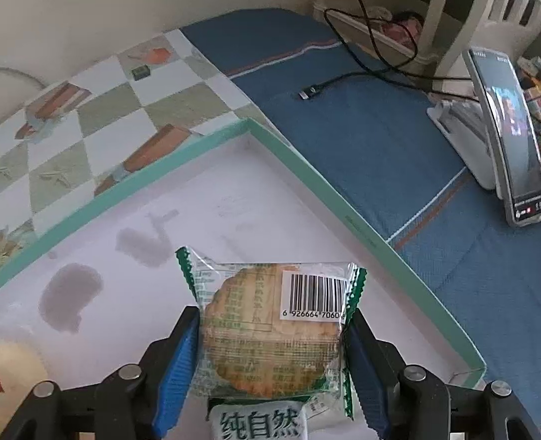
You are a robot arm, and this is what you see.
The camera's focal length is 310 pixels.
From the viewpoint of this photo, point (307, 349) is 9.9 centimetres away.
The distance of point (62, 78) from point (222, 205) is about 29.9 centimetres.
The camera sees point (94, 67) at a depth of 29.9 centimetres.
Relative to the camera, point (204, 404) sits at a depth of 14.4 centimetres.
